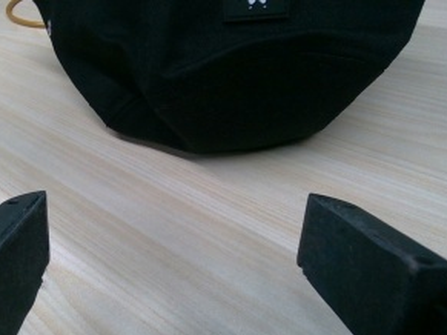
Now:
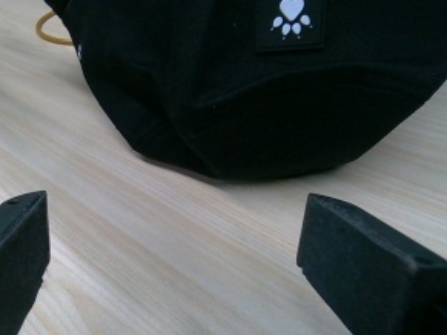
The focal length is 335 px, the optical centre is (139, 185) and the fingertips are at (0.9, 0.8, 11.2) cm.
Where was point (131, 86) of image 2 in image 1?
[102, 61]
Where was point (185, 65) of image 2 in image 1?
[154, 35]
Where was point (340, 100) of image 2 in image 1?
[305, 69]
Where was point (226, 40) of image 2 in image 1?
[194, 10]
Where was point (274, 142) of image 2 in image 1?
[244, 112]
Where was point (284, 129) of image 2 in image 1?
[254, 99]
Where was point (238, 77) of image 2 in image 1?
[207, 47]
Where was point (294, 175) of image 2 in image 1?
[265, 147]
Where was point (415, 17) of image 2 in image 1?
out of view
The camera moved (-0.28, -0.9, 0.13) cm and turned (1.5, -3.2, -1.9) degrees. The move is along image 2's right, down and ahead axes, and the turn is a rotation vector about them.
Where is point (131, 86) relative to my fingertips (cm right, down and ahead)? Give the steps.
Match in image 1: (102, 61)
Lens distortion: small
Without the rotation = (102, 61) rotated by (-1.5, 3.2, 1.9) degrees = (125, 71)
Shift in y = 71 - 86 = -15 px
Pixels from centre = 71 - 185 = -114 px
Depth = (focal length * move down - pixels from centre * move ahead) / shift = (335 * (-0.9) - (-114) * 0.13) / (-15) = (-301.5 - (-14.82)) / (-15) = -286.68 / (-15) = 19.1 cm
Right of the camera = (x - centre x) * depth / focal length = (131 - 139) * 19.1 / 335 = -0.5 cm
Down from the camera = (y - centre y) * depth / focal length = (86 - 185) * 19.1 / 335 = -5.6 cm
Offset = (right, down, depth) - fingertips = (-0.5, -5.6, 19.1) - (0.9, 0.8, 11.2) = (-1.4, -6.4, 7.9) cm
If I closed now, would that point be between the fingertips? no
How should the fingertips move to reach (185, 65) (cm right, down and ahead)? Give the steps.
Match in image 1: (154, 35)
Lens distortion: small
Without the rotation = (154, 35) rotated by (-1.5, 3.2, 1.9) degrees = (177, 46)
Shift in y = 46 - 65 = -19 px
Pixels from centre = 46 - 185 = -139 px
Depth = (focal length * move down - pixels from centre * move ahead) / shift = (335 * (-0.9) - (-139) * 0.13) / (-19) = (-301.5 - (-18.07)) / (-19) = -283.43 / (-19) = 14.9 cm
Right of the camera = (x - centre x) * depth / focal length = (185 - 139) * 14.9 / 335 = 2.0 cm
Down from the camera = (y - centre y) * depth / focal length = (65 - 185) * 14.9 / 335 = -5.3 cm
Offset = (right, down, depth) - fingertips = (2.0, -5.3, 14.9) - (0.9, 0.8, 11.2) = (1.1, -6.1, 3.7) cm
If I closed now, would that point be between the fingertips? no
